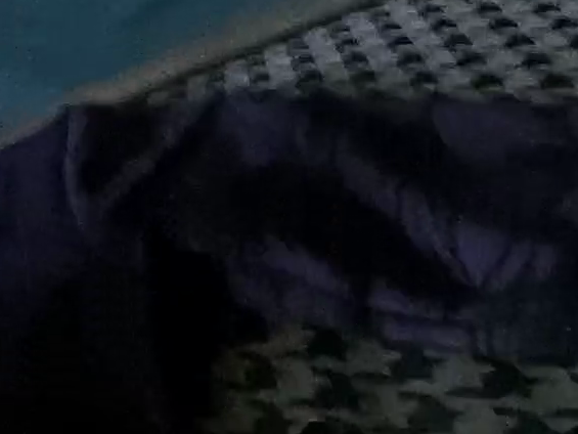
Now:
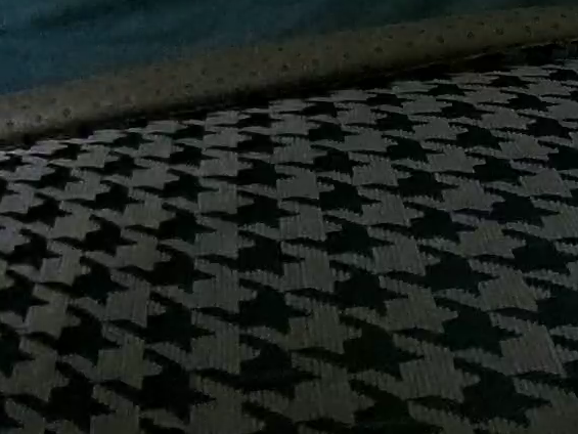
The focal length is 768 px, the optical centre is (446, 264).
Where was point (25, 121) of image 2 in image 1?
[135, 85]
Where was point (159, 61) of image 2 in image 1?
[217, 26]
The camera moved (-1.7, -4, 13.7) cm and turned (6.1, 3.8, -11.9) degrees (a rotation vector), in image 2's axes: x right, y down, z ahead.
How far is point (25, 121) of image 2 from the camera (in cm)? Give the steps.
Match in image 1: (135, 85)
Lens distortion: too large to triangulate
Depth ≈ 27.3 cm
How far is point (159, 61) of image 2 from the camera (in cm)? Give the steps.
Match in image 1: (217, 26)
Lens distortion: too large to triangulate
Depth ≈ 30.2 cm
